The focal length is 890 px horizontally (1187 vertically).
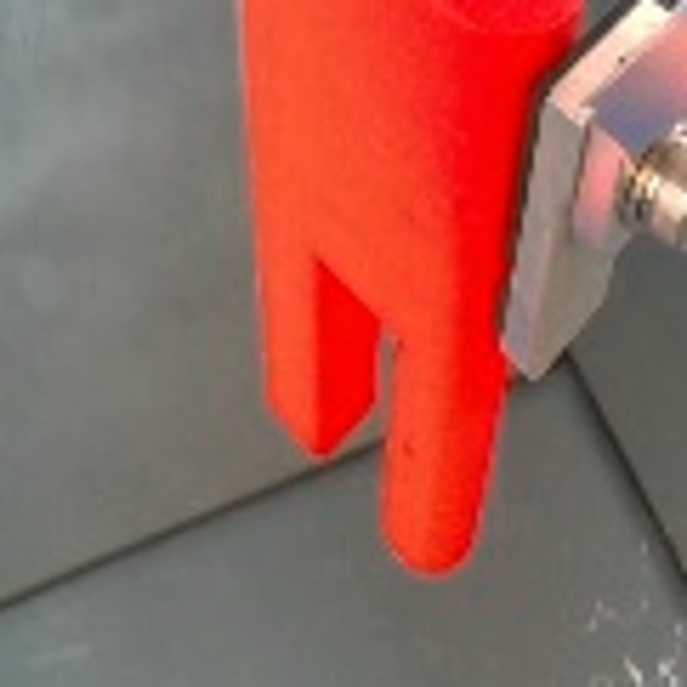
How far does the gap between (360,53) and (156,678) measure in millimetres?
326

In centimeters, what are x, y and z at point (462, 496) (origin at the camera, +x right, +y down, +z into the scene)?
(2.2, 2.1, 16.3)

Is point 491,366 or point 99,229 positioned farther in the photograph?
point 99,229

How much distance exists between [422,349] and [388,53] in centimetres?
3.9

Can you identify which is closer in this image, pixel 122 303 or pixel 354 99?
pixel 354 99

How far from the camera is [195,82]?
1.363 feet

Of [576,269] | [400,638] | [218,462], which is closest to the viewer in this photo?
[576,269]

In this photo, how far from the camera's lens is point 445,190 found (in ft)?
0.397

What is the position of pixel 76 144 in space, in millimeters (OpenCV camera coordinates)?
(-121, -68, 404)

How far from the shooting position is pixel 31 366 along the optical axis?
1.334 ft

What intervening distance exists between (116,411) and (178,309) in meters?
0.046

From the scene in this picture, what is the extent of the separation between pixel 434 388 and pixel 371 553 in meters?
0.292

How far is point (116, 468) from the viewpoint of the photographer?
1.381ft

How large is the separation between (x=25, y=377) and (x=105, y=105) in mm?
100

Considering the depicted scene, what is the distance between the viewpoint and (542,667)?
39.9 centimetres

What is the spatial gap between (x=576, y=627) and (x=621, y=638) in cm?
2.1

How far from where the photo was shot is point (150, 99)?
0.411m

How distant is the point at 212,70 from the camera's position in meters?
0.417

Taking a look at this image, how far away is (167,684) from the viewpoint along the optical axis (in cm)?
39.9

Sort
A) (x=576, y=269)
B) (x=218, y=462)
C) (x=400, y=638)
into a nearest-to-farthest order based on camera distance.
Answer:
(x=576, y=269) → (x=400, y=638) → (x=218, y=462)

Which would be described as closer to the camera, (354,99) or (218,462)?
(354,99)

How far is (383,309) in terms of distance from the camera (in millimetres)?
145

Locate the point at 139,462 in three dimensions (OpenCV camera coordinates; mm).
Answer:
(-97, 43, 424)
